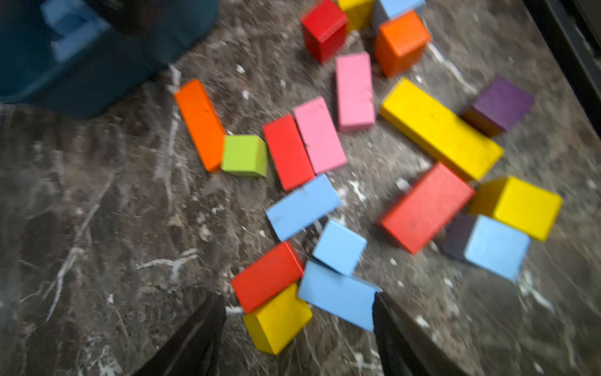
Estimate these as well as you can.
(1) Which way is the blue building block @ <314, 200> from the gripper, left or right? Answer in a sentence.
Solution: To center on the blue building block @ <314, 200>, the arm must translate right.
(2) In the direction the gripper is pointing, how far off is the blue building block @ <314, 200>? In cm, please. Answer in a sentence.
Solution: Projected onto the approach axis, the distance from the fingertips to the blue building block @ <314, 200> comes to 9.0 cm.
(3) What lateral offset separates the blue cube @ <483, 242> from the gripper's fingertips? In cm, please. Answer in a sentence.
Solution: The side offset from the fingertips to the blue cube @ <483, 242> works out to 12.3 cm to the right.
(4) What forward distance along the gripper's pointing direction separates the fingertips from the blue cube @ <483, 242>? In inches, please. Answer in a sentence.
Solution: Counting only the direction the gripper points, the blue cube @ <483, 242> is ahead of the jaw tips by 1.7 in.
